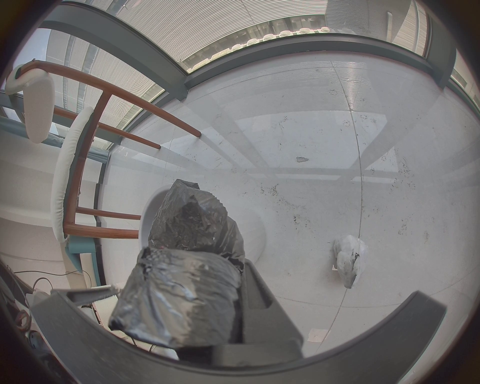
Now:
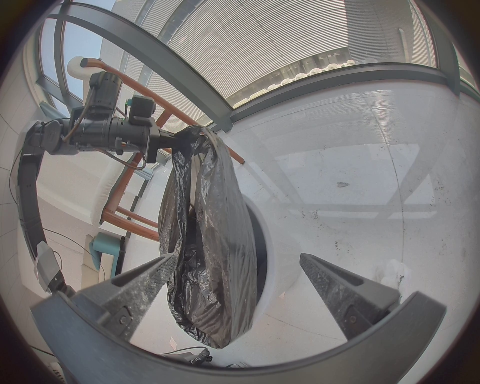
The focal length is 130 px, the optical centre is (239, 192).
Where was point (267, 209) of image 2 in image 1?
[229, 186]
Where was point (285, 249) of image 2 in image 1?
[249, 226]
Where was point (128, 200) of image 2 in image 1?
[89, 191]
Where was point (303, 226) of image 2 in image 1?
[265, 202]
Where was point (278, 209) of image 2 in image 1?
[240, 186]
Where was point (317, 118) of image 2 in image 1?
[281, 86]
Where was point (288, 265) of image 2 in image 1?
[253, 240]
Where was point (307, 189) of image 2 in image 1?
[268, 164]
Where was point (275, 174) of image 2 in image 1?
[234, 148]
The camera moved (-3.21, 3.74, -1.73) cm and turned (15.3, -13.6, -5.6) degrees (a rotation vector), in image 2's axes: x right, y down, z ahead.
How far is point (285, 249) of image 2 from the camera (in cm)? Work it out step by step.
In image 1: (249, 226)
Lens distortion: too large to triangulate
Depth by eye ≈ 33.5 cm
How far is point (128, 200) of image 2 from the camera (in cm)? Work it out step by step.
In image 1: (89, 191)
Lens distortion: too large to triangulate
Depth by eye ≈ 212.7 cm
